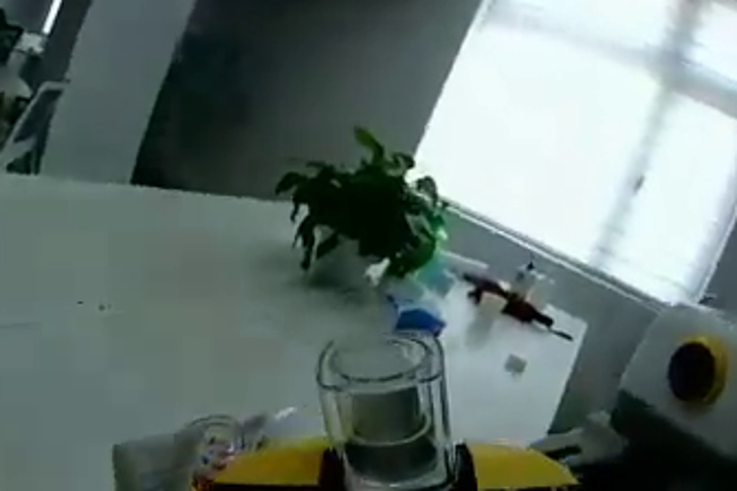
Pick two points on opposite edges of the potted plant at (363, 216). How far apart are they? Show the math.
Physical span ~ 33.7 cm
Endpoints: (330, 163), (404, 280)
Apparent span = sqrt((404 - 330)**2 + (280 - 163)**2) = 138 px
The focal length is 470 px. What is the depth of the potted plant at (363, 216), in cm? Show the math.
Distance = focal length * physical span / apparent span = 470 * 33.7 / 138 = 114.8 cm
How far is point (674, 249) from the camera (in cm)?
215.7
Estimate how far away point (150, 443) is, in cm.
19.3
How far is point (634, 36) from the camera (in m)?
2.233
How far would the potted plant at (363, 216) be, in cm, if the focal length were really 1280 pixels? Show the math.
Distance = focal length * physical span / apparent span = 1280 * 33.7 / 138 = 312.6 cm
